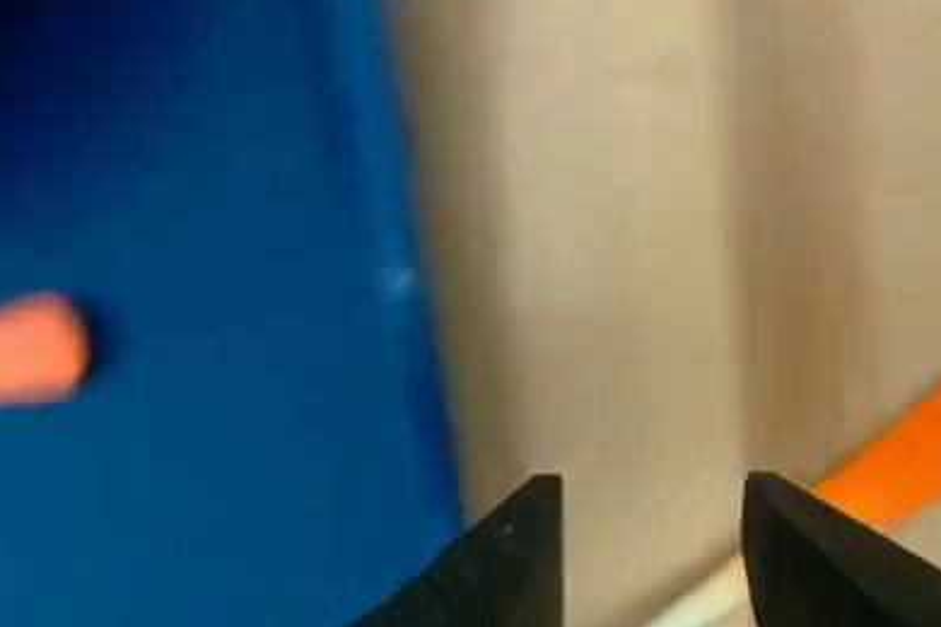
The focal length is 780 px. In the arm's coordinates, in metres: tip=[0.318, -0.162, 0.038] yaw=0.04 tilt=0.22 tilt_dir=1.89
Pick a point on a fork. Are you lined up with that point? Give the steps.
Fork: at (937, 444)
Going straight down, the gripper lands at: (646, 443)
Error right in the picture ≈ 0.057 m
Error up in the picture ≈ 0.001 m
Picture right, in the arm's axes = (cos(yaw), sin(yaw)) = (cos(0.04), sin(0.04)) = (0.999, 0.040)
Picture up, in the arm's axes = (-sin(yaw), cos(yaw)) = (-0.040, 0.999)
Move = error right * picture right + error up * picture up = 0.057 * (0.999, 0.040) + 0.001 * (-0.040, 0.999) = (0.057, 0.003) m
Goal = tip + move = (0.318, -0.162) + (0.057, 0.003) = (0.375, -0.159) m
Distance to move = sqrt(0.057^2 + 0.003^2) = 0.057 m
Lined up (within 0.02 m)? 0.057 >= 0.02, so no
